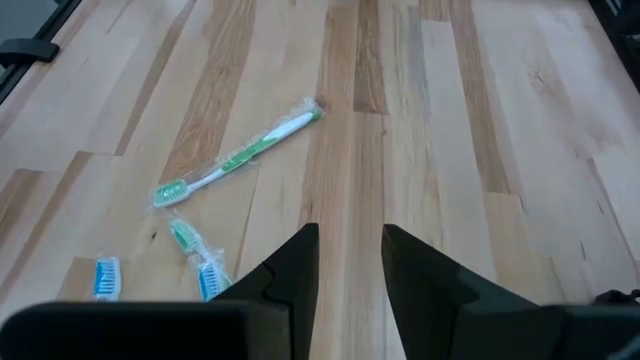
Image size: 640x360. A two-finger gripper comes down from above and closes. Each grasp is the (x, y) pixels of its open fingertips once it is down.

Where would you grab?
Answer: [[181, 210], [220, 302]]

